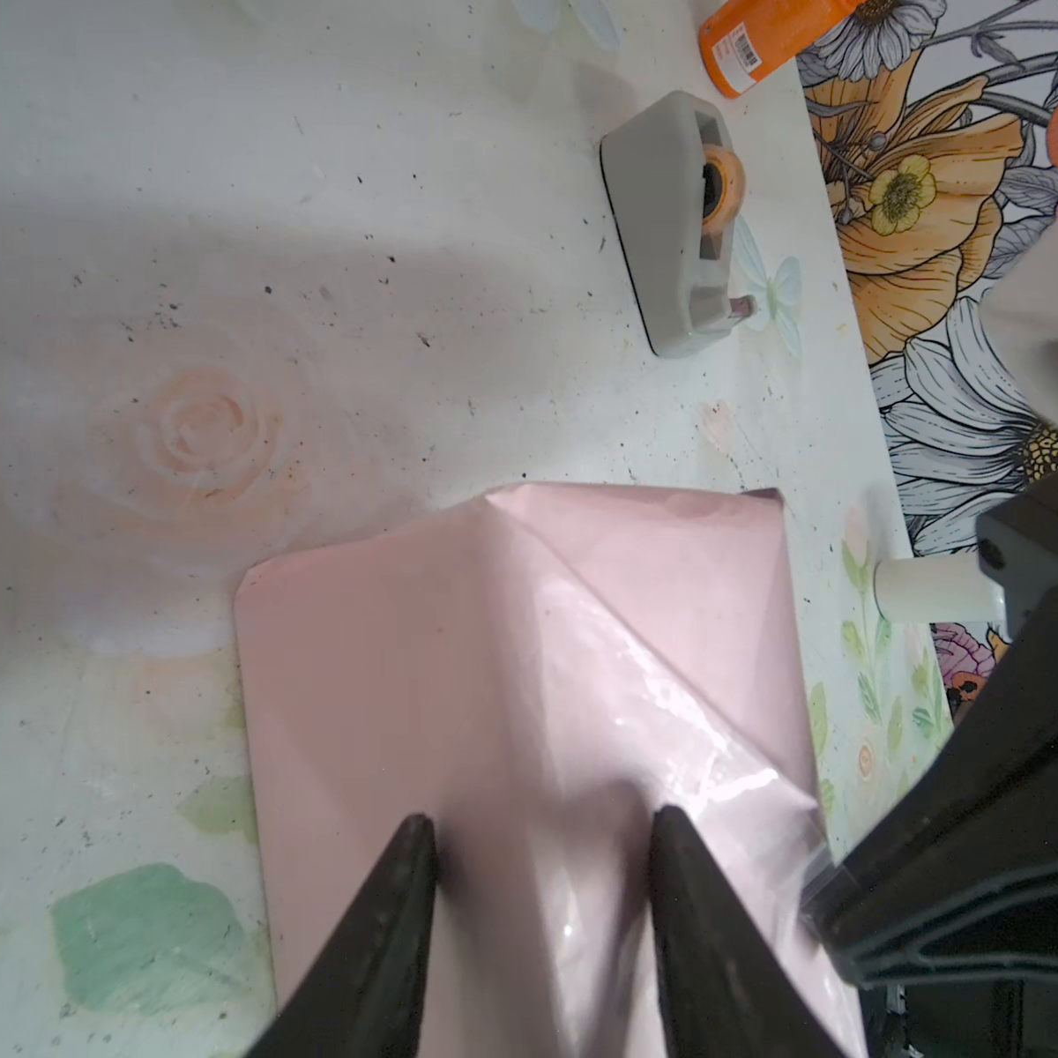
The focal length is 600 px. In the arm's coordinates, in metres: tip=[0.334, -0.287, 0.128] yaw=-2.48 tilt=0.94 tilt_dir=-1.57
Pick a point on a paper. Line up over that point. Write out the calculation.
Paper: at (417, 686)
Going straight down, the gripper lands at: (539, 853)
Error right in the picture: about -0.015 m
Error up in the picture: about 0.024 m
Picture right, in the arm's axes = (cos(yaw), sin(yaw)) = (cos(-2.48), sin(-2.48)) = (-0.789, -0.614)
Picture up, in the arm's axes = (-sin(yaw), cos(yaw)) = (0.614, -0.789)
Move = error right * picture right + error up * picture up = -0.015 * (-0.789, -0.614) + 0.024 * (0.614, -0.789) = (0.027, -0.010) m
Goal = tip + move = (0.334, -0.287) + (0.027, -0.010) = (0.361, -0.297) m
Distance to move = sqrt(0.027^2 + (-0.010)^2) = 0.029 m
Lined up already (within 0.02 m)? 0.029 >= 0.02, so no
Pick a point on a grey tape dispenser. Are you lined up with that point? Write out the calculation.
Grey tape dispenser: at (673, 230)
Going straight down, the gripper lands at: (539, 853)
Error right in the picture: about 0.162 m
Error up in the picture: about 0.231 m
Picture right, in the arm's axes = (cos(yaw), sin(yaw)) = (cos(-2.48), sin(-2.48)) = (-0.789, -0.614)
Picture up, in the arm's axes = (-sin(yaw), cos(yaw)) = (0.614, -0.789)
Move = error right * picture right + error up * picture up = 0.162 * (-0.789, -0.614) + 0.231 * (0.614, -0.789) = (0.014, -0.282) m
Goal = tip + move = (0.334, -0.287) + (0.014, -0.282) = (0.348, -0.569) m
Distance to move = sqrt(0.014^2 + (-0.282)^2) = 0.282 m
Lined up (within 0.02 m)? 0.282 >= 0.02, so no
